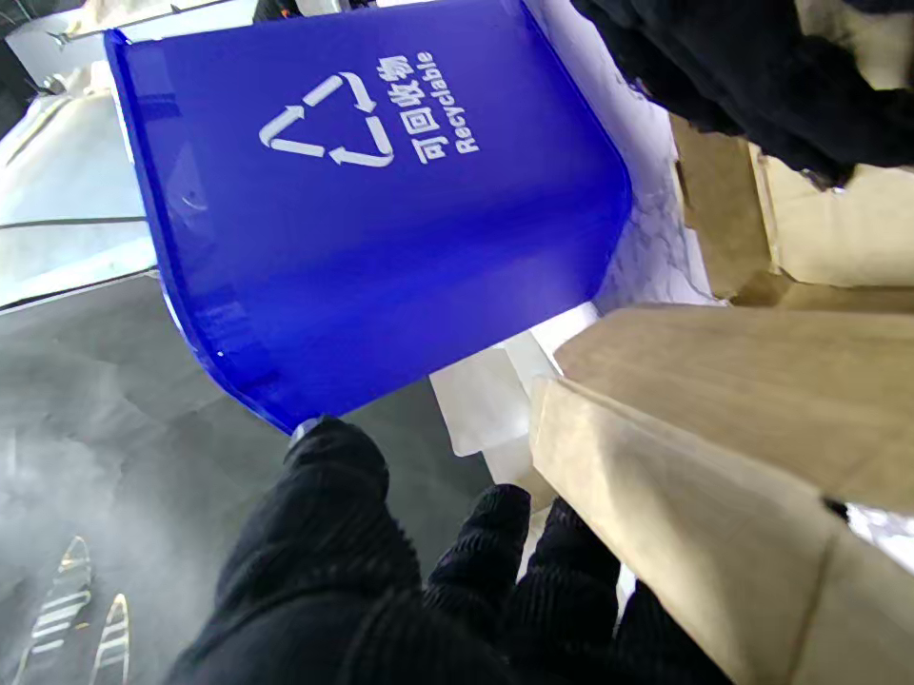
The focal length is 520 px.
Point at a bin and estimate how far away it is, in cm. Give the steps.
Position in the image: (363, 218)
Edges: (153, 243), (606, 131)
Span in the image = √((606 − 153)² + (243 − 131)²) = 467 px
Actual span ≈ 24.7 cm
Depth = focal length × actual span / span in the image = 520 × 24.7 / 467 = 27.5 cm
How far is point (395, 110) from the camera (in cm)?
29.5
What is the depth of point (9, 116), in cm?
226.2
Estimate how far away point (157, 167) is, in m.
0.260
